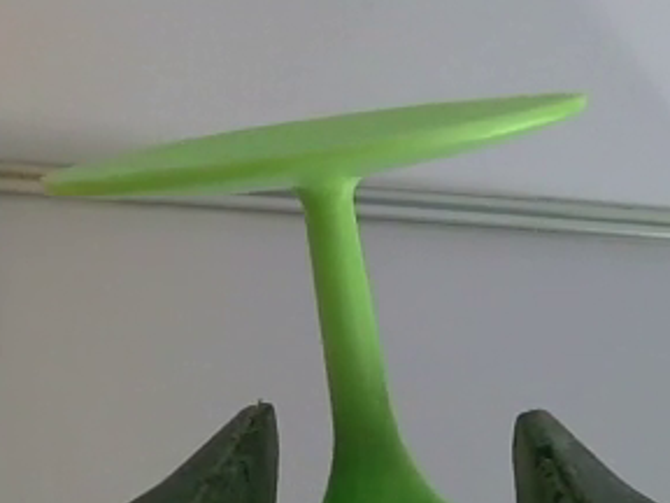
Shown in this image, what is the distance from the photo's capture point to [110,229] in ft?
3.20

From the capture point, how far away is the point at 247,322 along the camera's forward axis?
948 millimetres

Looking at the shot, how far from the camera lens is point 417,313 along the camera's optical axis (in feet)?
3.16

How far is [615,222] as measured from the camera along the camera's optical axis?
1006 millimetres

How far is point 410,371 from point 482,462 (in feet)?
0.39

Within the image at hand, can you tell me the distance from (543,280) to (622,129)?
8.04 inches

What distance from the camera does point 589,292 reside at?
98.7 centimetres

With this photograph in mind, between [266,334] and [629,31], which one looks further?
[266,334]

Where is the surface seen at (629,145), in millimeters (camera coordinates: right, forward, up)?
(289, 883, 104)

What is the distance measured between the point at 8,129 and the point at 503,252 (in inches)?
20.67

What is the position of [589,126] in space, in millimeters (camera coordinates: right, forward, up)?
(241, 853, 117)

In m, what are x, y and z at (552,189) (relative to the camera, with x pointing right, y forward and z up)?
(0.237, 0.982, 0.067)

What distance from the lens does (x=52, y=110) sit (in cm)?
87.5

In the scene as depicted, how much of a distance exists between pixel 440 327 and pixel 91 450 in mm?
374

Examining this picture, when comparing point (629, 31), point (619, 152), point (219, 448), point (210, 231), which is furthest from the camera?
point (210, 231)

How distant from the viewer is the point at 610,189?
97.4 cm

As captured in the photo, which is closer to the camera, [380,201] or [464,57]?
[464,57]

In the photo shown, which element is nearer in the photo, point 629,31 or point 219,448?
point 219,448

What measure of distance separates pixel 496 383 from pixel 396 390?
0.350 feet

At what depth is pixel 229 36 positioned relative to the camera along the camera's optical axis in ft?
2.46

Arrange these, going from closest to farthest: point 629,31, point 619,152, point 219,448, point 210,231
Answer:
point 219,448 → point 629,31 → point 619,152 → point 210,231

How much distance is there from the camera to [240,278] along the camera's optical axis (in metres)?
0.97

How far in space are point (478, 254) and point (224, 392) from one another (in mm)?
311
